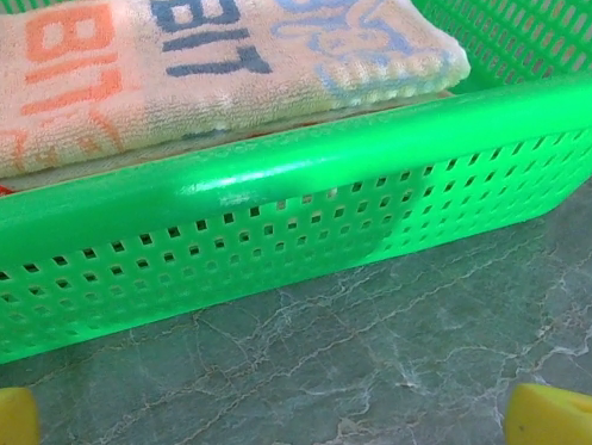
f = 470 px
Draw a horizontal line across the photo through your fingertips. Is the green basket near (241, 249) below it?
No.
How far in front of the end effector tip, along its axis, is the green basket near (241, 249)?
The green basket near (241, 249): 2.2 inches.
